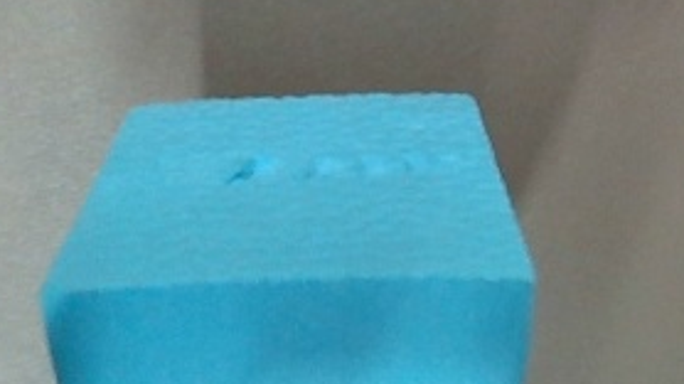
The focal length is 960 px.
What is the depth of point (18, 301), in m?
0.204
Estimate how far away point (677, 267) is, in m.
0.210
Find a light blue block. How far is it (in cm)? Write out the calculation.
Position in the image: (289, 291)
Opposite edges: (55, 366), (522, 366)
Apparent size = 522 − 55 = 467 px
Real size ≈ 5.6 cm
Depth = focal length × real size ÷ apparent size = 960 × 5.6 ÷ 467 = 11.5 cm
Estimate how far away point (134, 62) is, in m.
0.191
